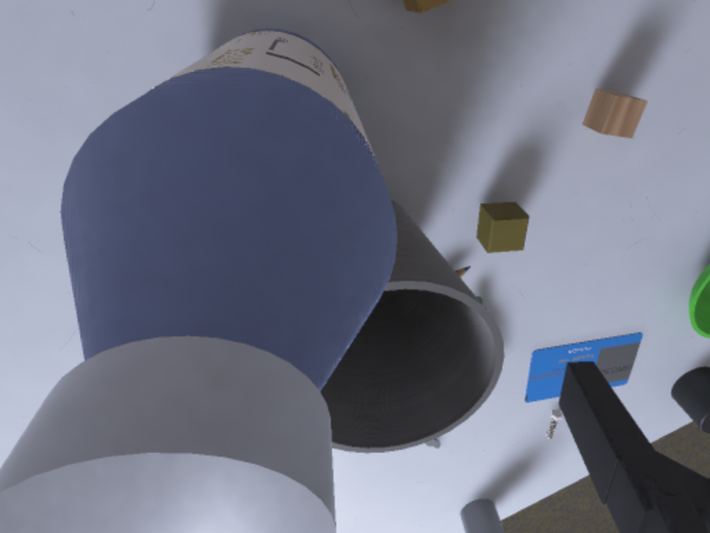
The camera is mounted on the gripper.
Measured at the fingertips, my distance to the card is 24.4 cm.
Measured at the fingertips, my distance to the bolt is 26.7 cm.
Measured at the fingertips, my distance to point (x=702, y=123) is 23.2 cm.
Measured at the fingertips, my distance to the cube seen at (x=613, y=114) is 17.0 cm.
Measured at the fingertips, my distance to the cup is 7.7 cm.
